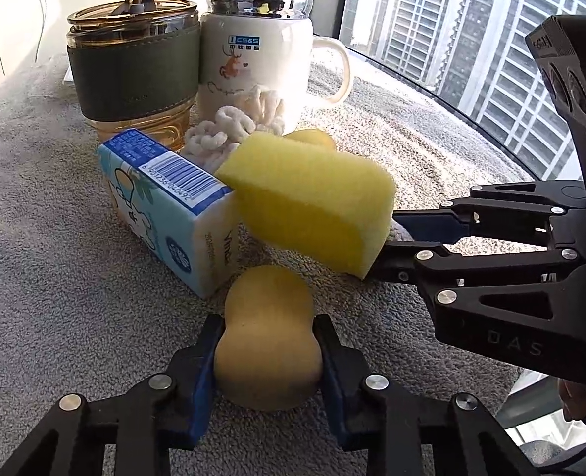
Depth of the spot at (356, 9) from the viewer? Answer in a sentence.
The camera sees the spot at (356, 9) at a depth of 71.7 centimeters.
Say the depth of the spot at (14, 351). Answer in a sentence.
Relative to the camera, the spot at (14, 351) sits at a depth of 9.1 centimeters.
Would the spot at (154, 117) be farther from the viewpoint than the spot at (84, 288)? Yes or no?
yes
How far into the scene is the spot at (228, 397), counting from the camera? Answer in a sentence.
The spot at (228, 397) sits 8.8 centimeters from the camera.
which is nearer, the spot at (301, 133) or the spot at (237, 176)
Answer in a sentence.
Comparing the spot at (301, 133) with the spot at (237, 176), the nearer to the camera is the spot at (237, 176).
